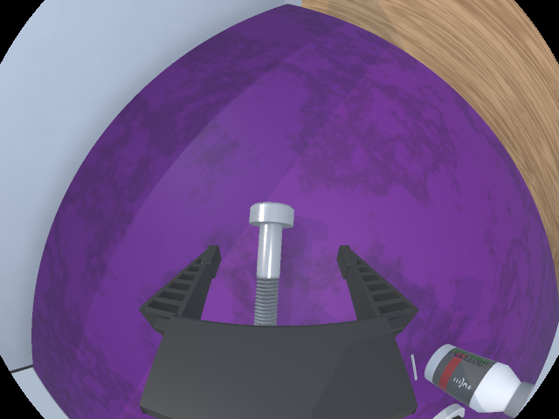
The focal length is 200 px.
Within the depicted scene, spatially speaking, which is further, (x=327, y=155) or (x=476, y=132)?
(x=476, y=132)

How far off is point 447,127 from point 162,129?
0.36 m

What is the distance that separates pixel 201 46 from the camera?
0.668ft

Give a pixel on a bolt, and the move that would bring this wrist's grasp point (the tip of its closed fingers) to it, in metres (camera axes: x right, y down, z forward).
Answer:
[269,257], offset (-0.006, 0.001, -0.002)

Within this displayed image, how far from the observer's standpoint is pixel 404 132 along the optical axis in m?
0.18

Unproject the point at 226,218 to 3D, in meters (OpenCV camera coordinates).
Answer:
(-0.041, 0.007, 0.149)

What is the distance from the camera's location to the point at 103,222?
143 mm

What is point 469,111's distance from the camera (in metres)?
0.20

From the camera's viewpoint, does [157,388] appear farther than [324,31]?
No

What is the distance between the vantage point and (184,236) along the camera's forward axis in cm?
14.4

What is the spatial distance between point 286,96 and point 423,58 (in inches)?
15.25

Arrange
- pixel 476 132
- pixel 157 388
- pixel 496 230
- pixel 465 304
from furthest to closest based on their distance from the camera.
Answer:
pixel 476 132, pixel 496 230, pixel 465 304, pixel 157 388

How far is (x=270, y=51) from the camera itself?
19.9 cm

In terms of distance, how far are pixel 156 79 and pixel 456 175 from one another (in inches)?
15.93

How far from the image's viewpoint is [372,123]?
0.17 metres

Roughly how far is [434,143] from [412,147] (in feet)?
0.15

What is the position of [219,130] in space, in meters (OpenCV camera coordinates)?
(-0.056, -0.074, 0.167)

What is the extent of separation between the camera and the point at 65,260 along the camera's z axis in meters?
0.13
